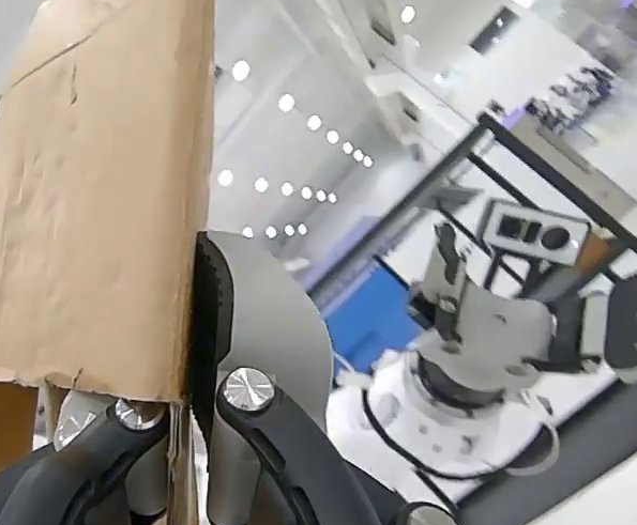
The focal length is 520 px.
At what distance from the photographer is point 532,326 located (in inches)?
13.20

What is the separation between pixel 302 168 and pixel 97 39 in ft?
20.139

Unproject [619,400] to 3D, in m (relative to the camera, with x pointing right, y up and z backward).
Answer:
(0.666, -0.320, -1.305)

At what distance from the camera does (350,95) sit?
612.1 centimetres

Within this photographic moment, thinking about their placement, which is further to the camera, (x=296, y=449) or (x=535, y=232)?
(x=535, y=232)

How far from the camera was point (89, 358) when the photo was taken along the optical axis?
91 mm

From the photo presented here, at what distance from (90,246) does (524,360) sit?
0.976 feet

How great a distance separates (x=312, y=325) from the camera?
10.6 cm

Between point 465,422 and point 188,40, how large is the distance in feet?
1.223

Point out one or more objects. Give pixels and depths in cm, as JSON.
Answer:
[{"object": "cardboard", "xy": [95, 191], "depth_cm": 10.1}]

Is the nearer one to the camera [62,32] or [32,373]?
[32,373]

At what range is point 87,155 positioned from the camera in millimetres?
105

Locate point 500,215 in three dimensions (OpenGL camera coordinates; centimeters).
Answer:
(12.4, 3.1, -40.2)

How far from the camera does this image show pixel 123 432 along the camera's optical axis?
0.080 metres

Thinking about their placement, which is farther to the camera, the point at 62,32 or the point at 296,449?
the point at 62,32

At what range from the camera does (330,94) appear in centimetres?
601.5

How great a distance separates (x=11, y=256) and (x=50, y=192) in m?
0.017

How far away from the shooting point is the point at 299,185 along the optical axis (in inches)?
245.21
